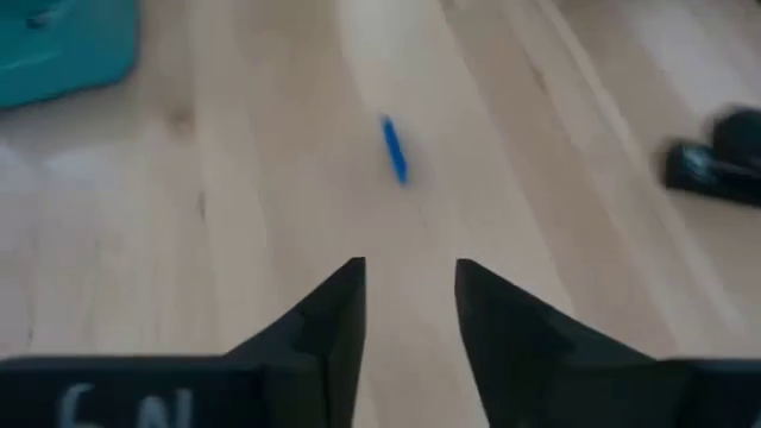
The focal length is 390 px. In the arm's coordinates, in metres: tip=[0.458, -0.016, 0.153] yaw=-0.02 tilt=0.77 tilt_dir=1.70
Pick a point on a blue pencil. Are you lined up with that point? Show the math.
Blue pencil: at (389, 131)
Spot straight below the gripper: (429, 332)
Error right in the image ≈ -0.022 m
Error up in the image ≈ 0.142 m
Image right, in the arm's axes = (cos(yaw), sin(yaw)) = (cos(-0.02), sin(-0.02)) = (1.000, -0.020)
Image up, in the arm's axes = (-sin(yaw), cos(yaw)) = (0.020, 1.000)
Move = error right * image right + error up * image up = -0.022 * (1.000, -0.020) + 0.142 * (0.020, 1.000) = (-0.019, 0.142) m
New position = tip + move = (0.458, -0.016) + (-0.019, 0.142) = (0.439, 0.126) m
Length of the move = sqrt((-0.019)^2 + 0.142^2) = 0.143 m
Lined up (within 0.02 m)? 0.143 >= 0.02, so no
